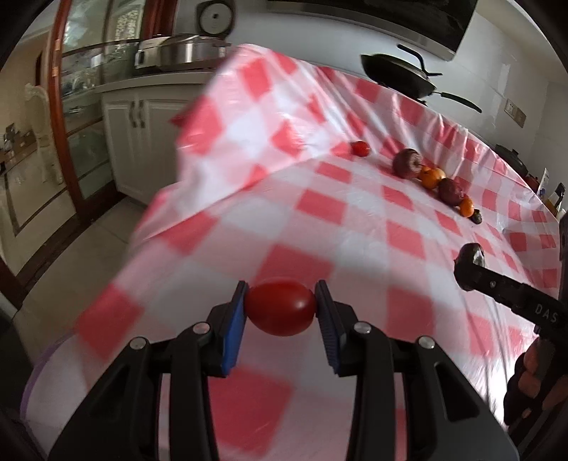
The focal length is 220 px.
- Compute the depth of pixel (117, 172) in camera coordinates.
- Approx. 99.5 centimeters.
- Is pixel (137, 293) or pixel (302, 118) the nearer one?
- Pixel (137, 293).
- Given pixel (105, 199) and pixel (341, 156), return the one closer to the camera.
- Pixel (341, 156).
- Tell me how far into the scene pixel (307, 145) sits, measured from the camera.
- Approx. 34.1 centimeters.
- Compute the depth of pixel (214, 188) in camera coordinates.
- Approx. 20.4 centimeters.
